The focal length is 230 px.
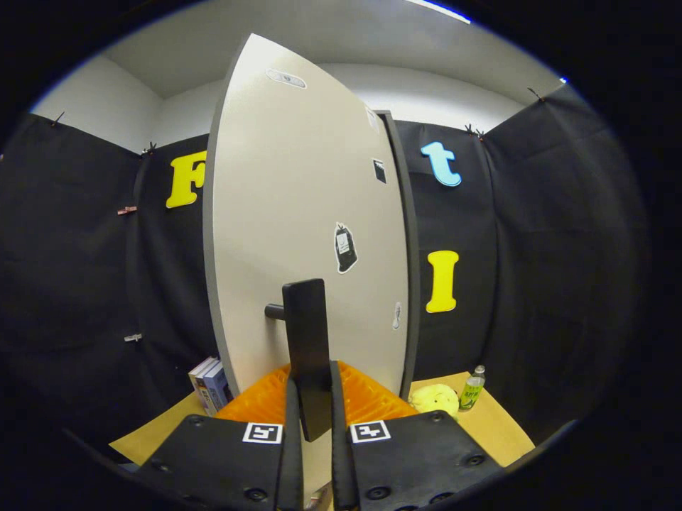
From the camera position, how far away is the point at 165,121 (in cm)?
82.8

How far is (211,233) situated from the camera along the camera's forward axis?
112 millimetres

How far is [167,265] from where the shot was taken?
2.456 ft

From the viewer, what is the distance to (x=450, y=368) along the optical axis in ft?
2.959

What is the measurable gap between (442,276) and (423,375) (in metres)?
0.532

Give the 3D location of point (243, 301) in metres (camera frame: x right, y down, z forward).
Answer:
(-0.056, 0.031, 0.124)

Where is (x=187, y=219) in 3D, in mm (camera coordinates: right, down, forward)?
(-618, -176, 789)

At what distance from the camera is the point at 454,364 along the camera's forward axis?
90.2cm

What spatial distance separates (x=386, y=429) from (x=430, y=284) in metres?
0.907

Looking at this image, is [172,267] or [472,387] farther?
[172,267]

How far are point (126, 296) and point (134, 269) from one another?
145mm

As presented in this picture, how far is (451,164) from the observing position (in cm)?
88.8

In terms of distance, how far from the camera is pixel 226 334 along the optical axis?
0.362 feet

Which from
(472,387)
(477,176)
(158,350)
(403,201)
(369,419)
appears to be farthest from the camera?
(477,176)

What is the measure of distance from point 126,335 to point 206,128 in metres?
1.163

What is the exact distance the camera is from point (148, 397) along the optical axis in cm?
55.6

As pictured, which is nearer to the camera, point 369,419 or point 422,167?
point 369,419

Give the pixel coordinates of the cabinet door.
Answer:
(297,213)
